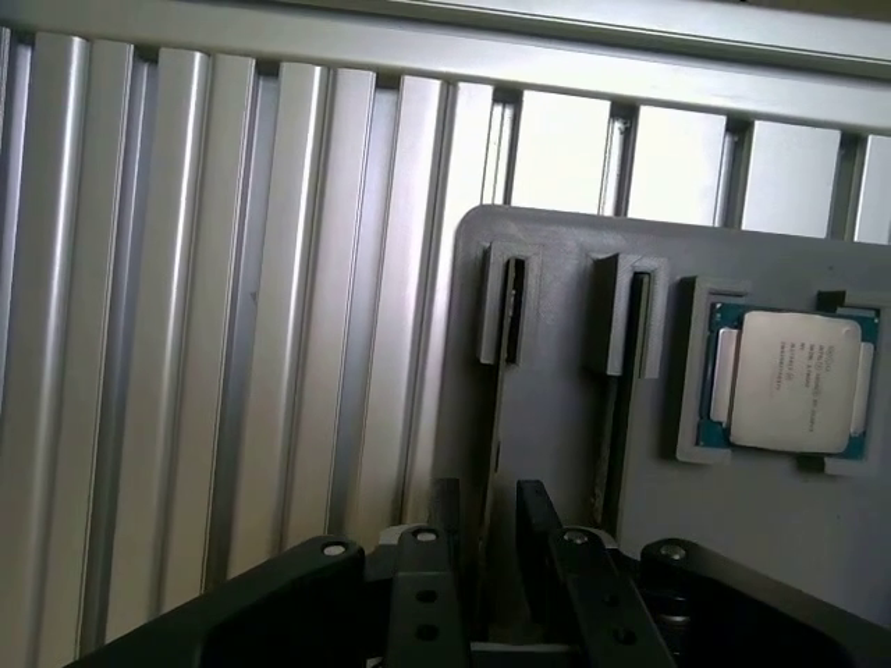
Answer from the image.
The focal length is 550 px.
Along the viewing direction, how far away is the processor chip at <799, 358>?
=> 6.5 inches
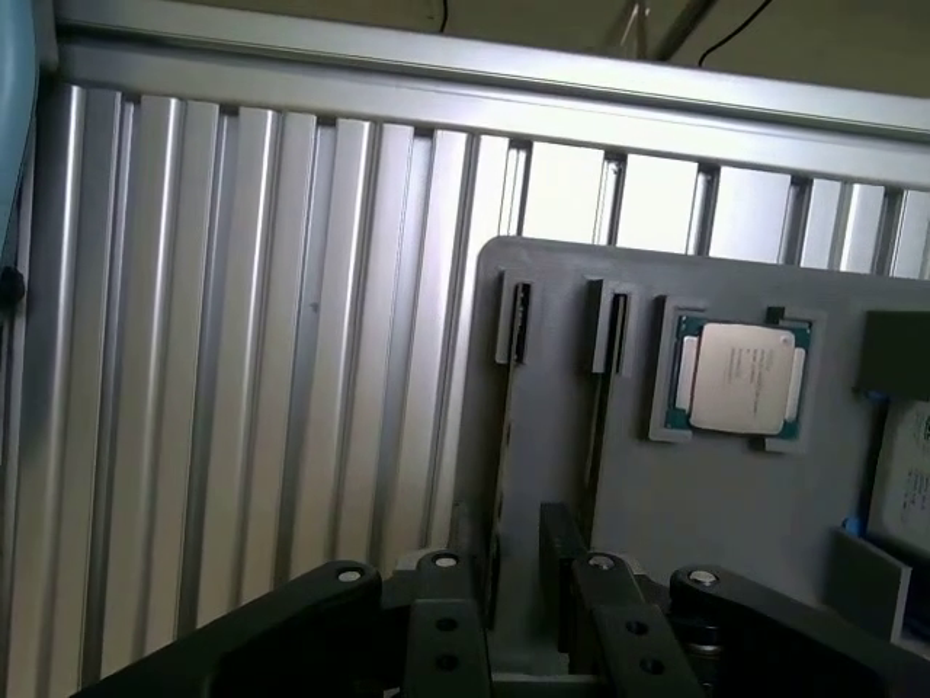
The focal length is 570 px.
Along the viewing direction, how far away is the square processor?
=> 8.7 inches
